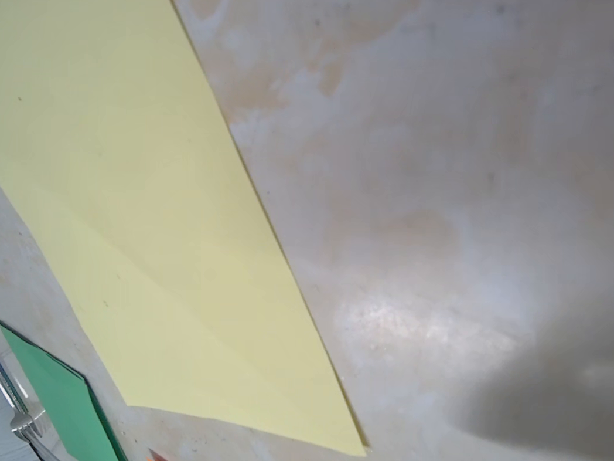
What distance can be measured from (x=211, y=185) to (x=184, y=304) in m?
0.063

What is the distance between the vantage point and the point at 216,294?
0.147 metres

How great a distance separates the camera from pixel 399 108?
81 mm

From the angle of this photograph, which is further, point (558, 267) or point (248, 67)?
point (248, 67)

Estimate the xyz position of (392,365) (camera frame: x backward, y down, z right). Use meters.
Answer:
(-0.109, 0.036, 0.024)

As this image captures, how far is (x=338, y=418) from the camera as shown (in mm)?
133

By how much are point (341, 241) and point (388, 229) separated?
0.047 ft

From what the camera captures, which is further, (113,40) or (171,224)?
(171,224)

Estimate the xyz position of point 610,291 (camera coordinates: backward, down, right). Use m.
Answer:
(-0.071, 0.010, 0.055)

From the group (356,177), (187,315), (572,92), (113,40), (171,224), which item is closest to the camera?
(572,92)

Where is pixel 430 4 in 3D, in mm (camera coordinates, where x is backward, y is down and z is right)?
(-71, -36, 21)

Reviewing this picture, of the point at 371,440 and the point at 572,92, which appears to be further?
the point at 371,440

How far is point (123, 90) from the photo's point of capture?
13.0cm

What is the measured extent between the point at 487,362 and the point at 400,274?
28mm

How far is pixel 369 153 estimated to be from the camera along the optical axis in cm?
8.8

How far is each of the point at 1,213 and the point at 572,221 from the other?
12.35 inches

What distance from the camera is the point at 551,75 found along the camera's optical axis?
2.55 inches

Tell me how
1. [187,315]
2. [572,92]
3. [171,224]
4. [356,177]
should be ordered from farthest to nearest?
[187,315] → [171,224] → [356,177] → [572,92]

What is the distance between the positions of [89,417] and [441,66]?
402 millimetres

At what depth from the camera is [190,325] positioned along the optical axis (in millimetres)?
170

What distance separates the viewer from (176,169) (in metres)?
0.131

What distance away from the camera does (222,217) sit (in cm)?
12.7

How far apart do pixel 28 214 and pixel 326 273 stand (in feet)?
0.686
